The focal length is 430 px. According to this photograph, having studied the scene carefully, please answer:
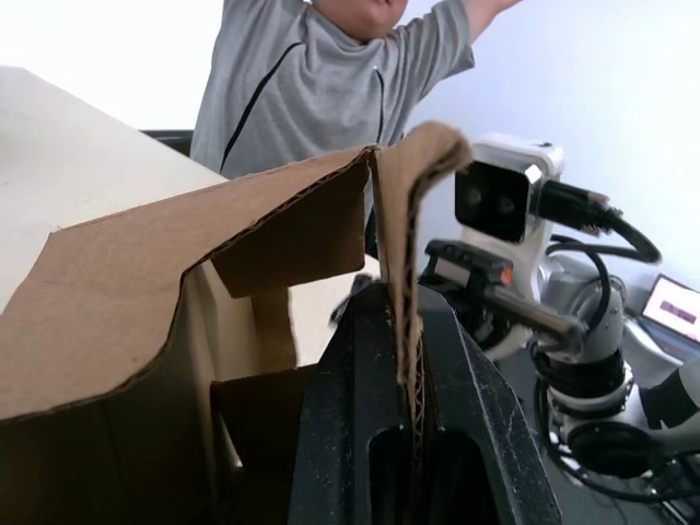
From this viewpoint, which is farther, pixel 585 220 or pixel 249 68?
pixel 249 68

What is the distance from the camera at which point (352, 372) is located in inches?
2.56

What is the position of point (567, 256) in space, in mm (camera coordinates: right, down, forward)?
(143, -3, 286)

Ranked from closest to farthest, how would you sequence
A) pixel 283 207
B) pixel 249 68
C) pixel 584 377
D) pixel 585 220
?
pixel 283 207, pixel 585 220, pixel 584 377, pixel 249 68

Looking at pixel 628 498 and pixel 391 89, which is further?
pixel 391 89

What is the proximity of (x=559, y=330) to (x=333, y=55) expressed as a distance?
76.0cm

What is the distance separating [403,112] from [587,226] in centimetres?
73.0

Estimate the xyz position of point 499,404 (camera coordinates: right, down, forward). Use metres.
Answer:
(0.022, 0.021, 0.064)

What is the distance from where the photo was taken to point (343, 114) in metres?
0.827

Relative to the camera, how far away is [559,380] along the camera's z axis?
1.079 feet

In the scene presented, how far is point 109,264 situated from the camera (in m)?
0.075

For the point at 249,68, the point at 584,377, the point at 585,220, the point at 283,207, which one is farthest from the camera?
the point at 249,68

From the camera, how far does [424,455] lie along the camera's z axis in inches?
2.41

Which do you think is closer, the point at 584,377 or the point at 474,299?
the point at 474,299

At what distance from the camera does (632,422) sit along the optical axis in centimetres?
32.9

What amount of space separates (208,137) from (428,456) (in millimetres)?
907

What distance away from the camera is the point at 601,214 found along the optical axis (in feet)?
0.604

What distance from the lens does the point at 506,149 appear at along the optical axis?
0.648 feet

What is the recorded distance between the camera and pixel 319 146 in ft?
2.771

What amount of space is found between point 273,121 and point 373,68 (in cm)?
21.5

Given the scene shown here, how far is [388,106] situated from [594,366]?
664 millimetres

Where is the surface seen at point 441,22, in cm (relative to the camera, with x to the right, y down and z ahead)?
(17.2, -45.6, 82.1)

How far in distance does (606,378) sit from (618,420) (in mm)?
43
